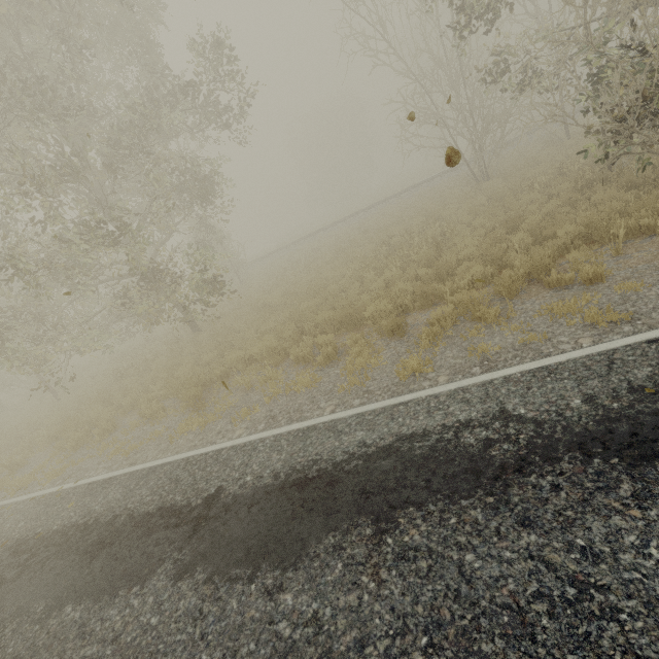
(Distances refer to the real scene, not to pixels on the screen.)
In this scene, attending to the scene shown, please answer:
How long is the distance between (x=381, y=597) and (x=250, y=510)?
6.94ft

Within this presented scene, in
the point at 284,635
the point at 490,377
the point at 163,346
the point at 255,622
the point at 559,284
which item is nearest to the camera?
the point at 284,635

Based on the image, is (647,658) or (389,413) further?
(389,413)

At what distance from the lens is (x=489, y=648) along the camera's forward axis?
2.19 metres

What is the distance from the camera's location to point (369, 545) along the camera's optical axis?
3156mm

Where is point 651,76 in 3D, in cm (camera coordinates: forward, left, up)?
(591, -577, 453)

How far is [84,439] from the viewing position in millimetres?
9914

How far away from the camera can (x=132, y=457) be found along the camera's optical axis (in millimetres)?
7652

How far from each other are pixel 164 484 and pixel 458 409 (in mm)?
5051

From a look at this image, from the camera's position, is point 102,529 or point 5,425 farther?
point 5,425

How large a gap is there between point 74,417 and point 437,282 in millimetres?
12519

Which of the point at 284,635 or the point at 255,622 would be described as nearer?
the point at 284,635

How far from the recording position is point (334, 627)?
105 inches

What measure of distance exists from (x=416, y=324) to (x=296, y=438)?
12.1 feet

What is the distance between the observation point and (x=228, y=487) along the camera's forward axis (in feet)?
16.0

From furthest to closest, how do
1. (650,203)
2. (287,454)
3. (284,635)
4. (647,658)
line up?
(650,203)
(287,454)
(284,635)
(647,658)

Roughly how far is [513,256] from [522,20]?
17.9m

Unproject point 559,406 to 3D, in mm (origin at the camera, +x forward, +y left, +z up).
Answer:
(3654, -2552, -851)

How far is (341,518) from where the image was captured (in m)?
3.56

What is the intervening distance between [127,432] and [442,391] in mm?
8516

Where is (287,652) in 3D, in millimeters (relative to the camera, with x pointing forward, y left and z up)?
(2666, 337, -2612)
